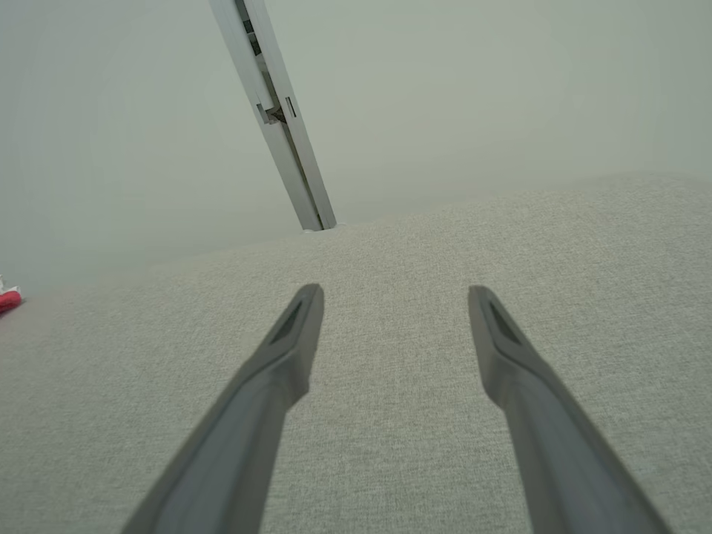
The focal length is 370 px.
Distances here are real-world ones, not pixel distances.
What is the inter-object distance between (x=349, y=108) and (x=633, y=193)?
48.1 cm

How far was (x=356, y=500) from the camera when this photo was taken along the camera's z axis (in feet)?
0.615

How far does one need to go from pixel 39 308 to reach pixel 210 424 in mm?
600

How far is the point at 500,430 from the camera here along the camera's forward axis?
193 millimetres

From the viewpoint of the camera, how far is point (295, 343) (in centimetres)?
8.5

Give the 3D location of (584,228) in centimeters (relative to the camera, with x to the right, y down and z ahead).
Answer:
(21.2, -3.5, 32.4)

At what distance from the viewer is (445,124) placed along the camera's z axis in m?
0.669

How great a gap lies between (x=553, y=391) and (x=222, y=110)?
74.4 cm

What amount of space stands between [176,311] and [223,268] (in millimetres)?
80

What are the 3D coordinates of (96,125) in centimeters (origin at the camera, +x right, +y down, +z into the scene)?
(-48.9, -26.7, 71.0)

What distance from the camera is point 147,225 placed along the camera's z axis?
0.822m

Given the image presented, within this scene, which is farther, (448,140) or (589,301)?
(448,140)

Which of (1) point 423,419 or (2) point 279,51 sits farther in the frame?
(2) point 279,51

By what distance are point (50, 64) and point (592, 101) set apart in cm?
97.3

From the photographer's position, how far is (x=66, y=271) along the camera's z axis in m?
0.902

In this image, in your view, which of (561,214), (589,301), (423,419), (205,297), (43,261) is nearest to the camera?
(423,419)

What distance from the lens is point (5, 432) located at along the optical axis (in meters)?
0.305

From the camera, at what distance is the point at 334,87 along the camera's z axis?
65.1cm

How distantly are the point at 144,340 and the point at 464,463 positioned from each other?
0.309 m

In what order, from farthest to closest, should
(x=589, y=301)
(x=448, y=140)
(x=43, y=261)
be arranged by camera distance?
(x=43, y=261) → (x=448, y=140) → (x=589, y=301)

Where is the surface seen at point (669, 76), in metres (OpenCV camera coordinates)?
(0.556, -0.340, 0.591)

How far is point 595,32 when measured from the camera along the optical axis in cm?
56.9

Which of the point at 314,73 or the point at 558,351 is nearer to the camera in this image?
the point at 558,351
